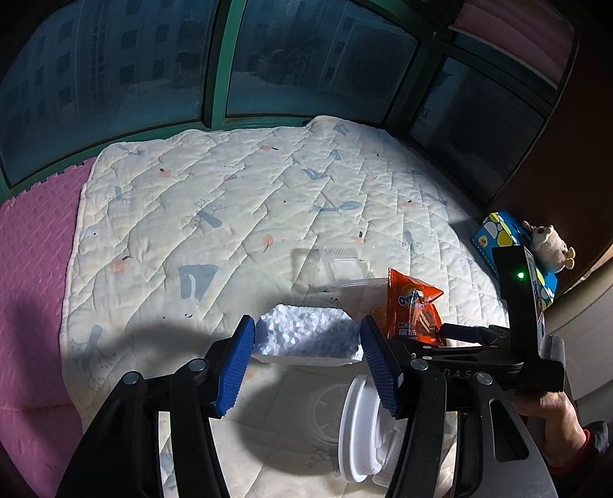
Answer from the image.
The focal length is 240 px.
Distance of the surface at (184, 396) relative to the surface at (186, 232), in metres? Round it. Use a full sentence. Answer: The segment joining the surface at (186, 232) and the surface at (184, 396) has a length of 0.24 metres.
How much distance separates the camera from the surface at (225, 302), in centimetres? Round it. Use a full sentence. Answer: From where the picture was taken, the surface at (225, 302) is about 22 centimetres away.
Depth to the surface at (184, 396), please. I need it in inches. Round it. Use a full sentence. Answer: The distance between the lens and the surface at (184, 396) is 2 inches.
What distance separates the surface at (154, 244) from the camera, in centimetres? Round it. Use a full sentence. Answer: The estimated depth of the surface at (154, 244) from the camera is 23 centimetres.
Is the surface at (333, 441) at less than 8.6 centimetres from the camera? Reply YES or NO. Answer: NO
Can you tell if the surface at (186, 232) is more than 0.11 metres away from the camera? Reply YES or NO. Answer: YES
